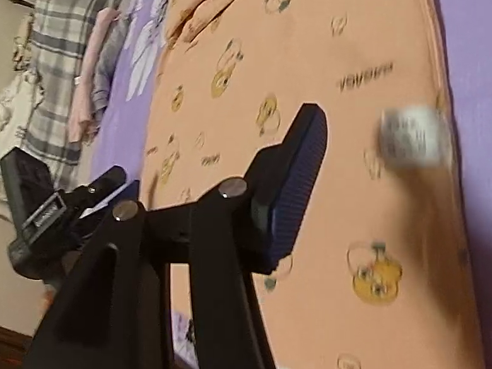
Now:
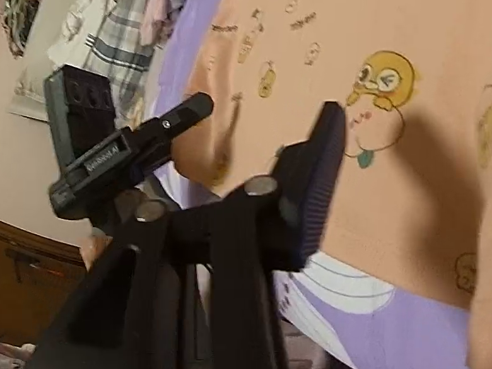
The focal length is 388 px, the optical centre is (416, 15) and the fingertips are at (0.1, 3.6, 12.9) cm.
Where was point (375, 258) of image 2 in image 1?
[288, 354]
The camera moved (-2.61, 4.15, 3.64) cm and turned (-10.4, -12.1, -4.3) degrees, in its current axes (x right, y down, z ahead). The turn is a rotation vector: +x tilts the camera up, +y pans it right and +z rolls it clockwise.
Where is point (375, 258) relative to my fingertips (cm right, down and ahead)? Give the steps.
In image 1: (288, 354)
Lens distortion: too large to triangulate
Depth ≈ 12.0 cm
Right of the camera ≈ -1.5 cm
Down from the camera ≈ 8.9 cm
From the fingertips = (right, down, depth) - fingertips = (-1.5, 8.9, 12.0) - (0.1, 3.6, 12.9) = (-1.6, 5.3, -0.9) cm
Between the fingers? no
